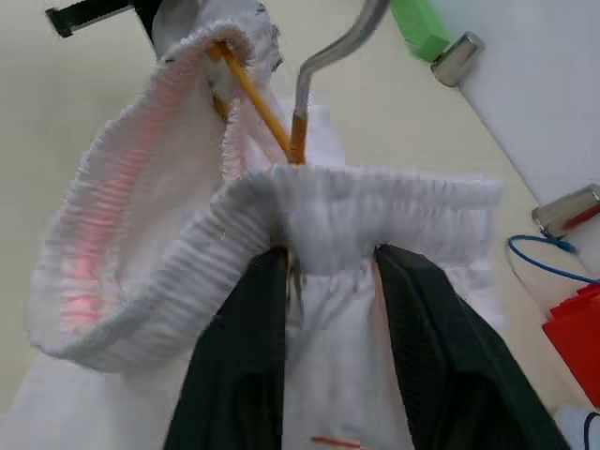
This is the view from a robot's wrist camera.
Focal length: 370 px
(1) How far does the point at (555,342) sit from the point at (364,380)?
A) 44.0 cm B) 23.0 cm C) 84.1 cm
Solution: A
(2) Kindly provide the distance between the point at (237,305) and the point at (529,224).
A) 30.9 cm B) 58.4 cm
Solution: B
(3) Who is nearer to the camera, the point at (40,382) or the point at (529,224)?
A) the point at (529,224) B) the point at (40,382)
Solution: B
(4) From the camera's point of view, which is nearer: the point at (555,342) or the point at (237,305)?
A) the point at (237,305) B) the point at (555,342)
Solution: A
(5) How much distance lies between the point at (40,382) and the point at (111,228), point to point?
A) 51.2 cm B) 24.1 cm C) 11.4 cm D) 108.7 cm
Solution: C
